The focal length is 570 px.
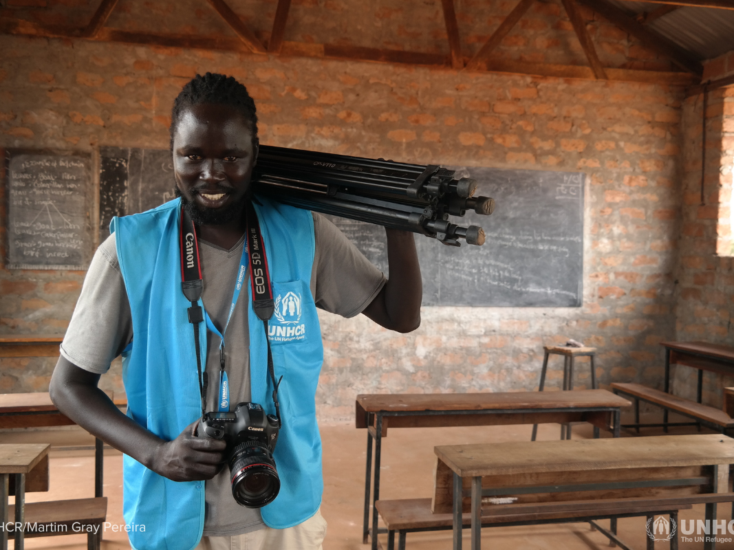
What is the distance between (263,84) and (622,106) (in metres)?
3.23

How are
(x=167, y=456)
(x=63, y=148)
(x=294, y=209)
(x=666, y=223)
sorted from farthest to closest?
1. (x=666, y=223)
2. (x=63, y=148)
3. (x=294, y=209)
4. (x=167, y=456)

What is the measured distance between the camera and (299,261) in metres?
1.18

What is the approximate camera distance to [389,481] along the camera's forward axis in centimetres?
356

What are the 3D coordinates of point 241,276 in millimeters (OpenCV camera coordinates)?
(-248, 2, 1116)

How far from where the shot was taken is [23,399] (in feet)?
9.92

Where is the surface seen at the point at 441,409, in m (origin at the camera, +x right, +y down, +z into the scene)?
(0.38, 0.69, 2.92)

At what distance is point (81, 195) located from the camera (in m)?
4.39

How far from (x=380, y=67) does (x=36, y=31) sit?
266cm

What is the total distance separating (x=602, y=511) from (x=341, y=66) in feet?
12.7

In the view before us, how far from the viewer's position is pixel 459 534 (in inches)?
79.6

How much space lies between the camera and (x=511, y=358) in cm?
510

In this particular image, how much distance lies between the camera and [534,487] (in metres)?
2.08

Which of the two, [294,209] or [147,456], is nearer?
[147,456]

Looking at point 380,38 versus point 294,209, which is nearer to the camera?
point 294,209

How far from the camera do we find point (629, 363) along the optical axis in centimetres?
532

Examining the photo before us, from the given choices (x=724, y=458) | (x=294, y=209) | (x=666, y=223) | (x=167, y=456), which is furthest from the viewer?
(x=666, y=223)

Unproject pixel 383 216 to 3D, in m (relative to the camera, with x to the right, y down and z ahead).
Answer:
(0.03, -0.11, 1.13)

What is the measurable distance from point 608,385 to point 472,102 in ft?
9.33

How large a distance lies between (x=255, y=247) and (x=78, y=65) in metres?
4.10

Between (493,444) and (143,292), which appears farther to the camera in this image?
(493,444)

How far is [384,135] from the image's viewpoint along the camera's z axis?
4854 millimetres

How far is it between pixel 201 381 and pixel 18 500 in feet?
4.37
